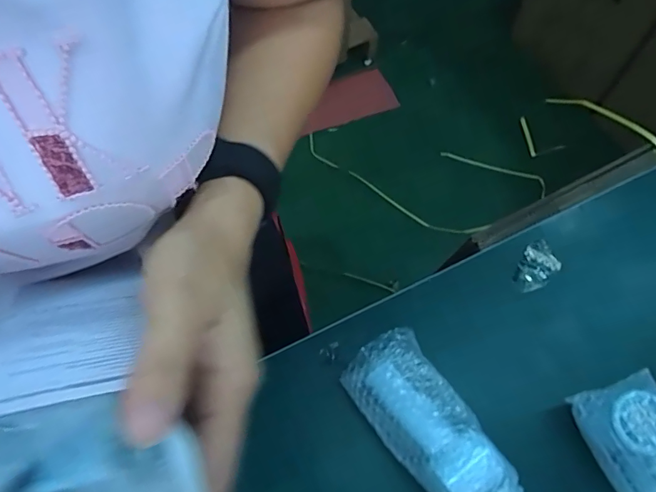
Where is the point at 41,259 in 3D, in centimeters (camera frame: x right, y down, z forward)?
(-14.0, 0.7, 21.7)

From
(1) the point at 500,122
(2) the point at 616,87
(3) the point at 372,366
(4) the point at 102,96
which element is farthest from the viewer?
(1) the point at 500,122

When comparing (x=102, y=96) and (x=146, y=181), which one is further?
(x=146, y=181)

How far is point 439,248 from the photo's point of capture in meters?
1.373

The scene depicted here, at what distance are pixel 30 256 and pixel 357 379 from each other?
0.346 meters

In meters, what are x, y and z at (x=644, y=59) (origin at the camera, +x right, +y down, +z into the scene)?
(0.893, -0.522, 1.414)

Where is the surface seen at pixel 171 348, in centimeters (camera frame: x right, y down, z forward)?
(-6.1, 4.0, 17.2)

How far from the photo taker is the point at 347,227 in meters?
1.463

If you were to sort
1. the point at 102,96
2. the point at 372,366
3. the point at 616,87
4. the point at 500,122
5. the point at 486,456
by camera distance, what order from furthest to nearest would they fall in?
the point at 500,122
the point at 616,87
the point at 372,366
the point at 486,456
the point at 102,96

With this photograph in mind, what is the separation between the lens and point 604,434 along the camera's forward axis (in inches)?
17.47

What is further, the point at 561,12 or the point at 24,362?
the point at 561,12

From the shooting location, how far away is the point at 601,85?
5.154 ft

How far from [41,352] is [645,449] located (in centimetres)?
49.6

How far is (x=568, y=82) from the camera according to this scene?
5.549 feet

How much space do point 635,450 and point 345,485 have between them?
0.276m

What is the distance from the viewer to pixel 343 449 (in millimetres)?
490

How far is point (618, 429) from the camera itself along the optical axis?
17.14 inches

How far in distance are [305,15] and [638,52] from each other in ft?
4.871

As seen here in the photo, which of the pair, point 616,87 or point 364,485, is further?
point 616,87

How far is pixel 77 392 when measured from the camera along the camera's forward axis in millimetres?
169

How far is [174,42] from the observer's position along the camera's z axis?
0.587 ft

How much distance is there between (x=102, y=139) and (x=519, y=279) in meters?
0.517

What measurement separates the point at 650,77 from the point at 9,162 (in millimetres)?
1665
